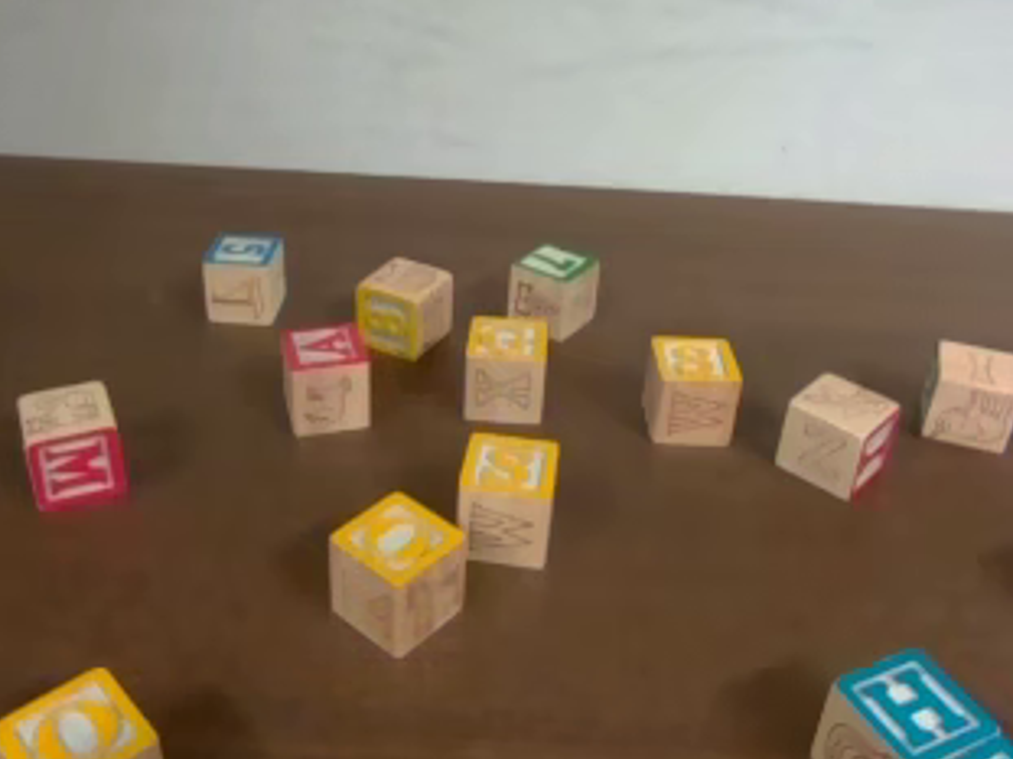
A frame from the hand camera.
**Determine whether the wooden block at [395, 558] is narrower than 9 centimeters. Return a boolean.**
True

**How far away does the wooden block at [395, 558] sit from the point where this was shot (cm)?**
30.9 centimeters.

